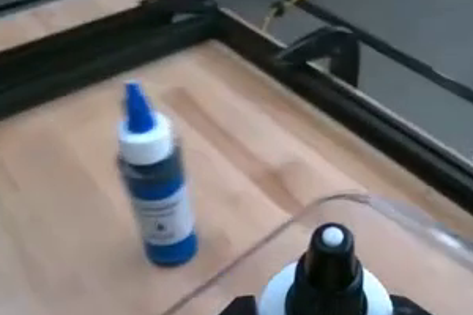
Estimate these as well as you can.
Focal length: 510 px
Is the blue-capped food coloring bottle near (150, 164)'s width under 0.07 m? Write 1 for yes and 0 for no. 1
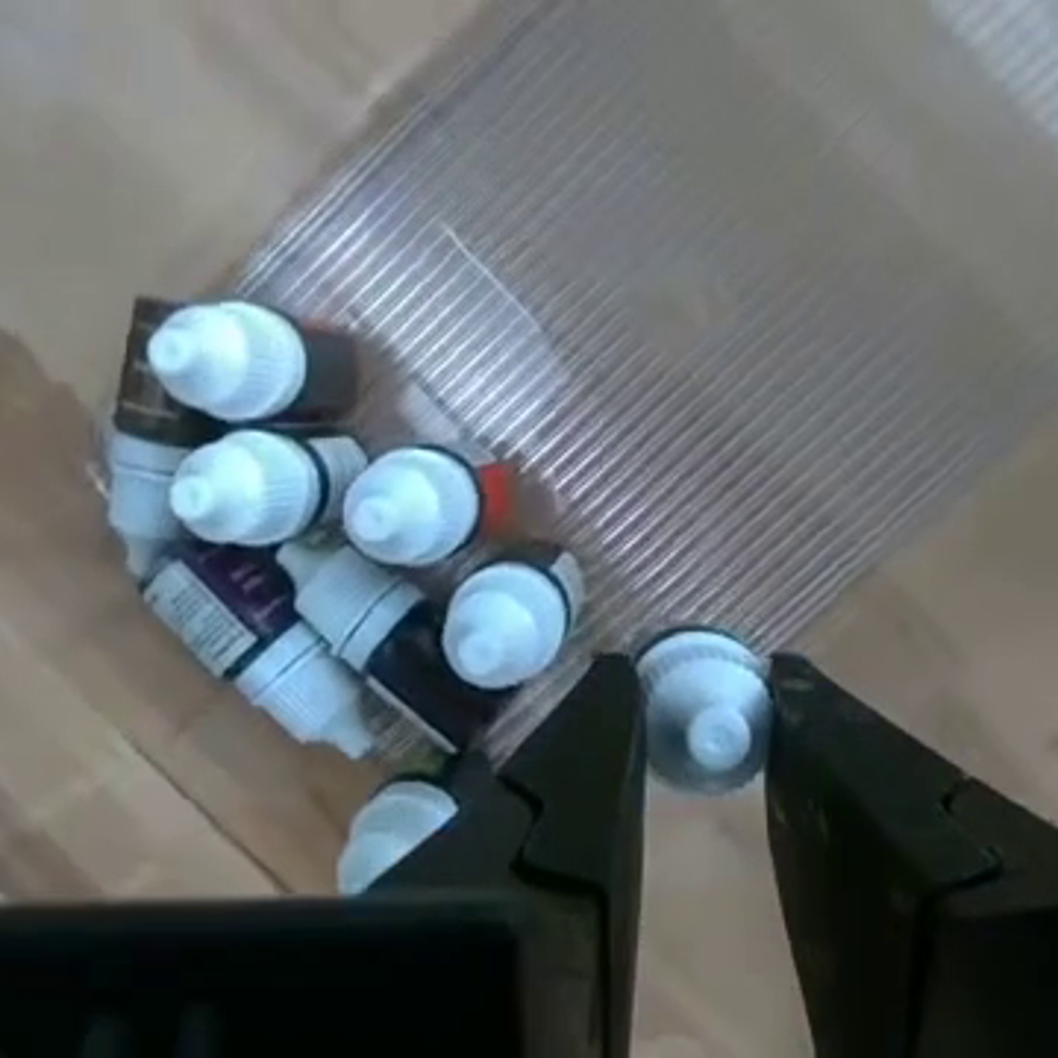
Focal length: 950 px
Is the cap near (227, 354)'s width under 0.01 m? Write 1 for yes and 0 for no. 0
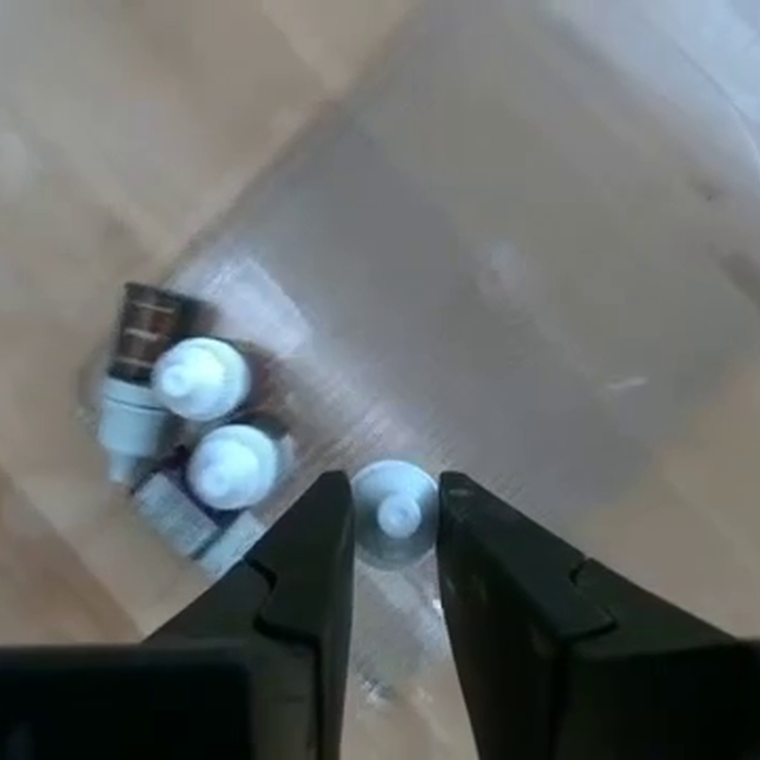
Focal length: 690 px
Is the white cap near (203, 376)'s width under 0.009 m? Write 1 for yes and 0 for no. 0
